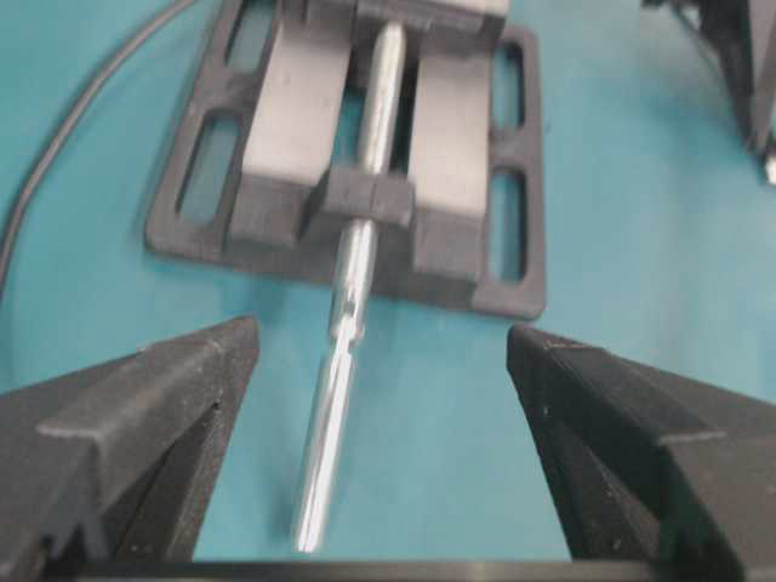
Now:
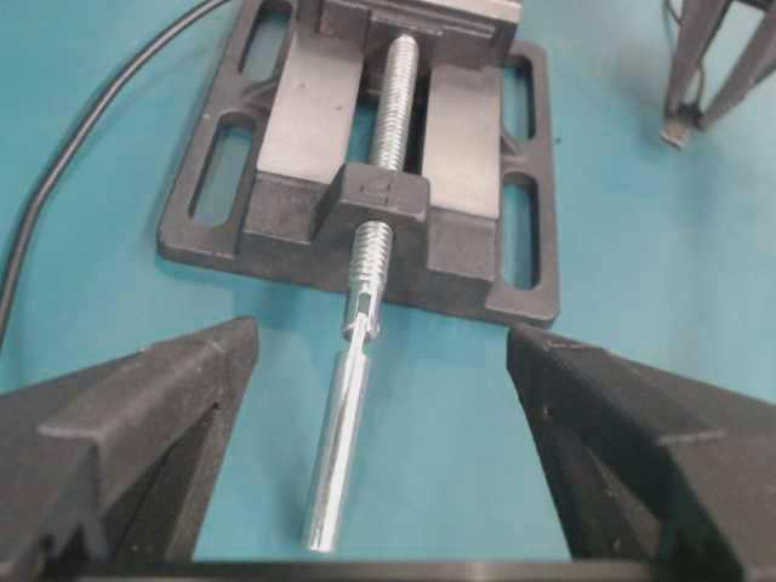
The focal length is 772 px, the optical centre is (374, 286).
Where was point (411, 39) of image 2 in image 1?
[398, 32]
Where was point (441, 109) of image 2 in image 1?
[429, 102]
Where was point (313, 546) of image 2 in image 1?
[300, 545]
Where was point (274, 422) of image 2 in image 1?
[262, 421]
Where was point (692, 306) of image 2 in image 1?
[679, 297]
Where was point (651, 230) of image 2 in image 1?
[639, 221]
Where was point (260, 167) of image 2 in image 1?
[245, 168]
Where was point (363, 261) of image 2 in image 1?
[348, 261]
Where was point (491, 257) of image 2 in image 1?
[478, 252]
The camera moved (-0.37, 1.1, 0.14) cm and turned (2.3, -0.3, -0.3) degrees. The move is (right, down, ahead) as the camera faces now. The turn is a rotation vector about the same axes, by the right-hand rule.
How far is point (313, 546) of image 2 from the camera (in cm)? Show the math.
Match in image 1: (300, 545)
Lens distortion: small
Without the rotation = (300, 545) rotated by (-2.3, 0.3, 0.3) degrees = (302, 579)
Shift in y = 579 - 546 = 33 px
Pixels from centre = 579 - 286 = 293 px
Depth = (focal length × move down - pixels from centre × move ahead) / shift = (772 × 1.1 - 293 × 0.14) / 33 = (849.2 - 41.02) / 33 = 808.18 / 33 = 24.5 cm
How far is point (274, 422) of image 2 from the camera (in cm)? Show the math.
Match in image 1: (262, 421)
Lens distortion: small
Without the rotation = (262, 421) rotated by (-2.3, 0.3, 0.3) degrees = (264, 452)
Shift in y = 452 - 422 = 30 px
Pixels from centre = 452 - 286 = 166 px
Depth = (focal length × move down - pixels from centre × move ahead) / shift = (772 × 1.1 - 166 × 0.14) / 30 = (849.2 - 23.24) / 30 = 825.96 / 30 = 27.5 cm
